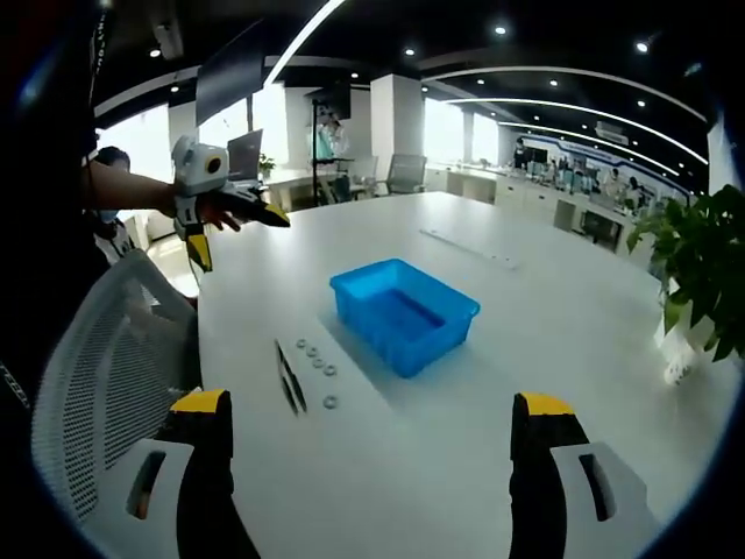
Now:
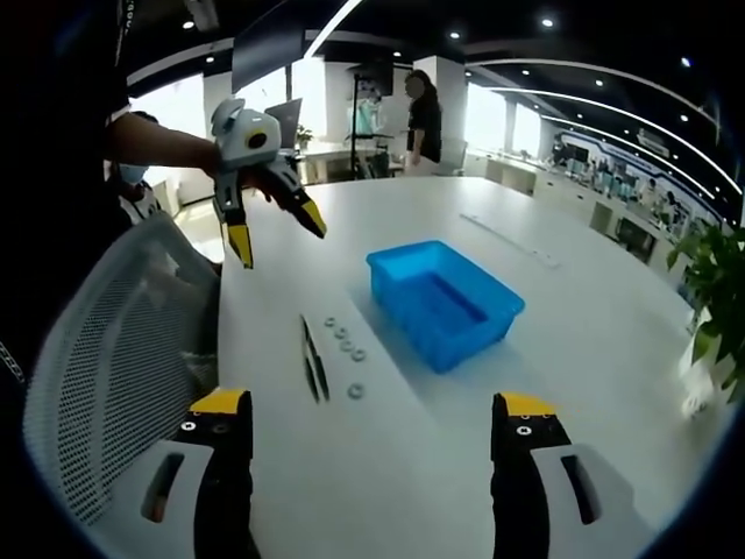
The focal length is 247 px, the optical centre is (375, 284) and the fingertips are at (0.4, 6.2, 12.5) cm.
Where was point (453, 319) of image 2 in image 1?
[414, 328]
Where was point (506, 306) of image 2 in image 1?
[464, 311]
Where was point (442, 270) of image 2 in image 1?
[403, 285]
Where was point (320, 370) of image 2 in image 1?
[297, 387]
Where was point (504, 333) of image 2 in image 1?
[464, 336]
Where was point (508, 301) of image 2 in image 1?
[464, 305]
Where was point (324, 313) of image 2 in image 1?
[295, 336]
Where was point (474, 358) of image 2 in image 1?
[437, 361]
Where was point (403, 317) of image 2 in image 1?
[368, 332]
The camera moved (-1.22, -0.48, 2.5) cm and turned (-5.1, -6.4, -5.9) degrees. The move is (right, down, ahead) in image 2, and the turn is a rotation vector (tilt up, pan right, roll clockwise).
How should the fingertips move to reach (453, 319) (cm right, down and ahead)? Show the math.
In image 1: (414, 328)
Lens distortion: too large to triangulate
Depth ≈ 28.6 cm
Right of the camera ≈ 9.4 cm
Down from the camera ≈ 4.2 cm
Offset = (right, down, depth) − fingertips = (9.4, 4.2, 28.6) − (0.4, 6.2, 12.5) = (9.0, -2.0, 16.1) cm
Between the fingers? no
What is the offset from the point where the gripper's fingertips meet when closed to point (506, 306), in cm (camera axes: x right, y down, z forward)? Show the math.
In image 1: (464, 311)
Lens distortion: too large to triangulate
Depth ≈ 25.5 cm
Right of the camera ≈ 15.2 cm
Down from the camera ≈ 2.5 cm
Offset = (right, down, depth) − fingertips = (15.2, 2.5, 25.5) − (0.4, 6.2, 12.5) = (14.8, -3.7, 13.0) cm
Between the fingers? no
